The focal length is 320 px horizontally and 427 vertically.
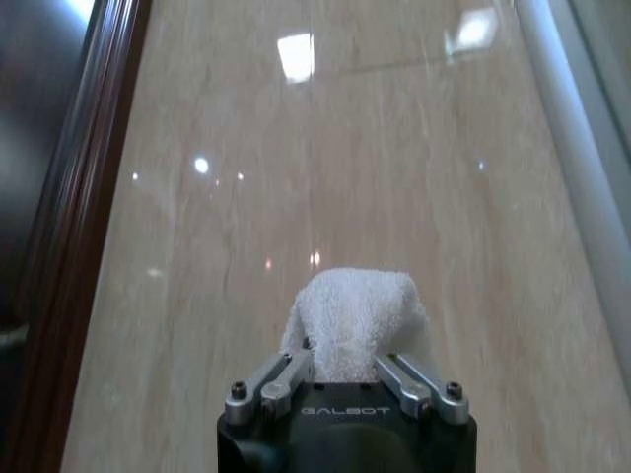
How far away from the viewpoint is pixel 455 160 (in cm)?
37.8

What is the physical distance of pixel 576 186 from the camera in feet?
1.135

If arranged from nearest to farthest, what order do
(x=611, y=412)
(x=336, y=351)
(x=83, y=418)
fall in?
1. (x=336, y=351)
2. (x=611, y=412)
3. (x=83, y=418)

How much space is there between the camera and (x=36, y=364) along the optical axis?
0.327 metres

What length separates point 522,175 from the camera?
364 mm

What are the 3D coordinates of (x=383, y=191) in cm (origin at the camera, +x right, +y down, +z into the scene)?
(7.6, -4.4, 37.7)

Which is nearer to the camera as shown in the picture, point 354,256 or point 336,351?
point 336,351

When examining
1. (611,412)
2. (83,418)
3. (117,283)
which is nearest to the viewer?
(611,412)

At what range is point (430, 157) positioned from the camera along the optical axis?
383 mm

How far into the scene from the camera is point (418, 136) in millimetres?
394

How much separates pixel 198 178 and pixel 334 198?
0.580 ft

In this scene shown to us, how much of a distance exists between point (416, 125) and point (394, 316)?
26.0cm

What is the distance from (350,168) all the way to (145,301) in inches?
10.54

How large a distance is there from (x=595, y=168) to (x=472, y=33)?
200 mm

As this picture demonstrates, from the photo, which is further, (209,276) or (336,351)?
(209,276)

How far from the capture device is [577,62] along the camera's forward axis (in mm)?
358

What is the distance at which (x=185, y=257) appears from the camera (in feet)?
1.240

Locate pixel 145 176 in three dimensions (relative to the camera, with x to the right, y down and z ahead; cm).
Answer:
(-22.8, -6.3, 42.0)

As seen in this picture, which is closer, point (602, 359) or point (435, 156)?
point (602, 359)

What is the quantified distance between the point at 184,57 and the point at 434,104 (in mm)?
364

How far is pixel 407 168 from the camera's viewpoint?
38.2 centimetres

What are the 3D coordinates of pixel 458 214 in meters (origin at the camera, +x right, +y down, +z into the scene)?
(0.158, -0.023, 0.358)

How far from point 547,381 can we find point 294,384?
0.900ft
